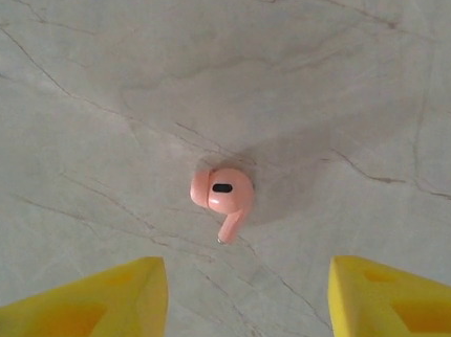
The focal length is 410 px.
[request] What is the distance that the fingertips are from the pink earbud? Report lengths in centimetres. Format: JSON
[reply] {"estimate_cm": 4.6}
